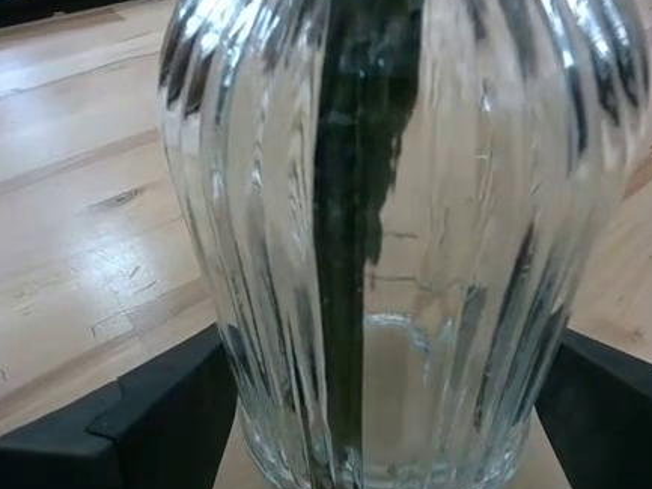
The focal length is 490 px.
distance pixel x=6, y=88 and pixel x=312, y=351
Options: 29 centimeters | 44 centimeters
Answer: 29 centimeters
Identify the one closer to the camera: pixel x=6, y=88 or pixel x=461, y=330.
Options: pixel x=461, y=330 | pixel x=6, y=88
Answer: pixel x=461, y=330
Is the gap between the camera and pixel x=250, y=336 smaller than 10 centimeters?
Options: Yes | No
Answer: Yes
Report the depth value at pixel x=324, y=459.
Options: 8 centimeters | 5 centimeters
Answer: 8 centimeters
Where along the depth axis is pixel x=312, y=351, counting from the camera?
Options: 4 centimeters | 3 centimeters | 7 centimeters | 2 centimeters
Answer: 7 centimeters
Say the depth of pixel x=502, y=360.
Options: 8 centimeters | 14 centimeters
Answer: 8 centimeters
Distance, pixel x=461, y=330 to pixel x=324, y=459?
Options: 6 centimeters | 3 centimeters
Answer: 3 centimeters
